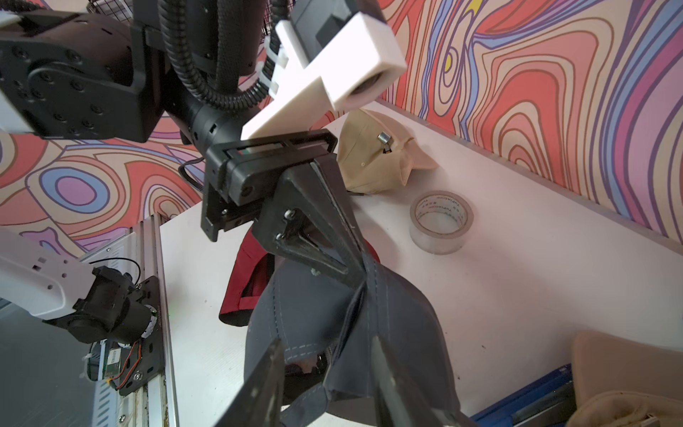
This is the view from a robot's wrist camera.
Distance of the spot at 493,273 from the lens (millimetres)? 376 millimeters from the camera.
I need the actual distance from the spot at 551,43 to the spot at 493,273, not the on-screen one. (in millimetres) 349 millimeters
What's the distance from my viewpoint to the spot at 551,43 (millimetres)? Looks like 374 millimeters.
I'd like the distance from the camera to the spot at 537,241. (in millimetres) Close to 390 millimeters.
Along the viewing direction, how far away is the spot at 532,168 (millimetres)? Around 488 millimeters.
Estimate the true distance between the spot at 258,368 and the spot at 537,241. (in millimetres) Just about 481 millimeters.
